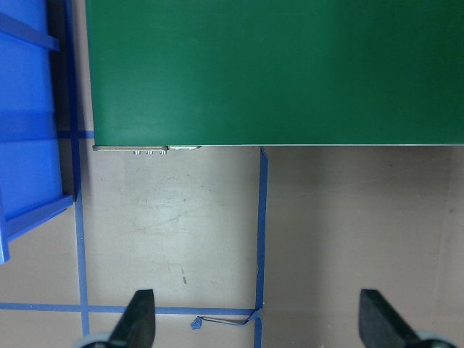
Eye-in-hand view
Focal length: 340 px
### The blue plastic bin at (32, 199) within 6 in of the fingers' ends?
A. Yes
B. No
B.

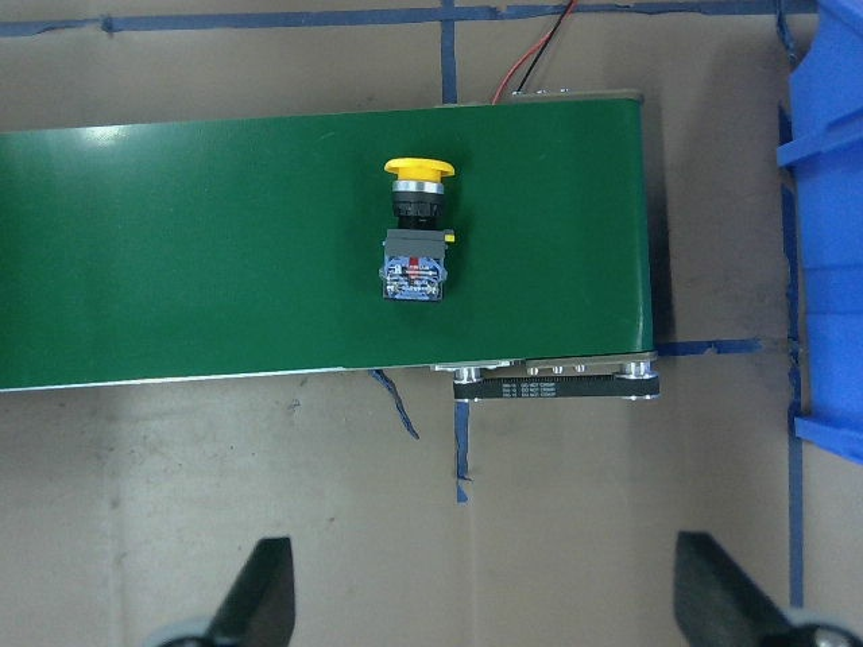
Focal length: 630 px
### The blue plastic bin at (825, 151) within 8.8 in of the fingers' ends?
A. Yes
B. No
B.

